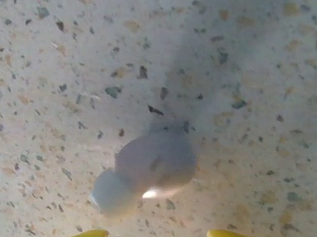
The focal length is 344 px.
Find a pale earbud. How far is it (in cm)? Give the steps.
Position in the image: (149, 170)
Edge pixels: (130, 142), (152, 198)
Span in pixels = sqrt((152 - 130)^2 + (198 - 142)^2) = 60 px
Actual span: about 1.6 cm
Distance from the camera = focal length * actual span / span in pixels = 344 * 1.6 / 60 = 9.2 cm
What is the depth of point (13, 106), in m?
0.101
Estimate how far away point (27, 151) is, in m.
0.107
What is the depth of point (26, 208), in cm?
11.7
